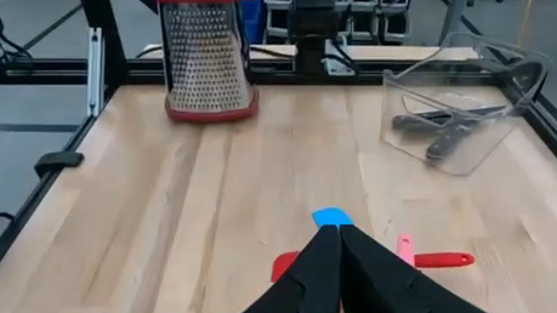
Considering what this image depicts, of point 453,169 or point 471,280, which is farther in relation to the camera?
point 453,169

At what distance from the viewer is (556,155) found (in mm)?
569

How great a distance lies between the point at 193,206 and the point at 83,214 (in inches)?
5.40

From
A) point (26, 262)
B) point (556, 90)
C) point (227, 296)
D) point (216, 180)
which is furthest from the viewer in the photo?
point (556, 90)

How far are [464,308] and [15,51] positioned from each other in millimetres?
962

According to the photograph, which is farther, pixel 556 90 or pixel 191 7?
pixel 556 90

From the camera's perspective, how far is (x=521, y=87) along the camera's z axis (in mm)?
708

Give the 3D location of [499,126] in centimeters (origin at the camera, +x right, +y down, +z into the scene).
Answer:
(36.4, -4.9, 62.9)

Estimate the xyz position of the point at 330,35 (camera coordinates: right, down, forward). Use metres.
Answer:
(0.097, -0.220, 0.725)

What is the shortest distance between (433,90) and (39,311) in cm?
69.7

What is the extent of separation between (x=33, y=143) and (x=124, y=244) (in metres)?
2.09

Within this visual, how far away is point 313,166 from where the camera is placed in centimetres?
56.5

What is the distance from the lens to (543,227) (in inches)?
18.08

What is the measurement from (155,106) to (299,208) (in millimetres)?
356

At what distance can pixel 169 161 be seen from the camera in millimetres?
581

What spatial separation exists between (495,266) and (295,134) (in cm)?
34.1

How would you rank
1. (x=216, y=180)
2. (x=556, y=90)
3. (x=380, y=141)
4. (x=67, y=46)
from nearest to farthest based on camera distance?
(x=216, y=180) < (x=380, y=141) < (x=556, y=90) < (x=67, y=46)

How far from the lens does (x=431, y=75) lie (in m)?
0.76

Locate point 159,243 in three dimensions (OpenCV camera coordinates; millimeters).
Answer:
(-138, 101, 460)

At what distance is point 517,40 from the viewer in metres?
3.24

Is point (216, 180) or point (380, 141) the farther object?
point (380, 141)

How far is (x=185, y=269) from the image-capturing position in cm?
42.9

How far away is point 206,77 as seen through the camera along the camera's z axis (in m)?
0.63
